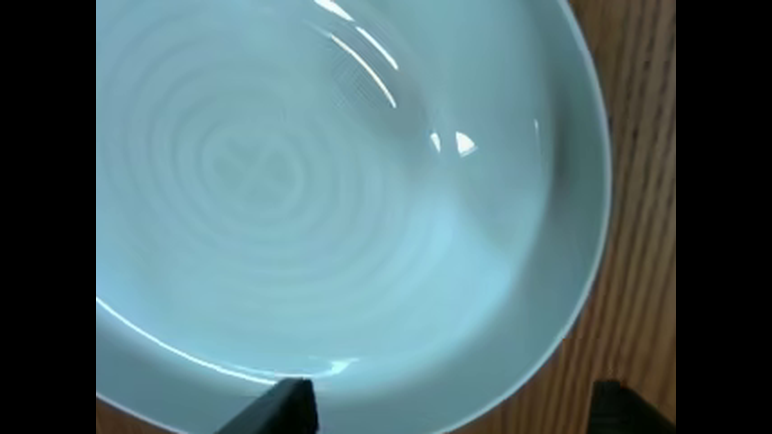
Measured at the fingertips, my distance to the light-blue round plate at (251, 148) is 9.3cm.
